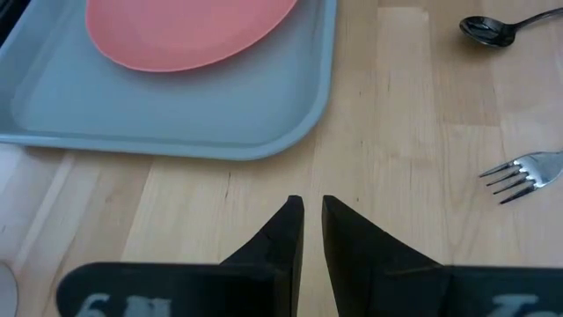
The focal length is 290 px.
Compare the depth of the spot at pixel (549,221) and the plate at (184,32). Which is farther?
The plate at (184,32)
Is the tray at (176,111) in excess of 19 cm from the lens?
Yes
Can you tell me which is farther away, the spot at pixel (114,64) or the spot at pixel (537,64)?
The spot at pixel (114,64)
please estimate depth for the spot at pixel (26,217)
Around 25.1 cm
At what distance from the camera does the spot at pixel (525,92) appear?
Around 22.9 cm
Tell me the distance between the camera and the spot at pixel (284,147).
Around 22.0 cm
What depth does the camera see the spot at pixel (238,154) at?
Around 22.3 cm
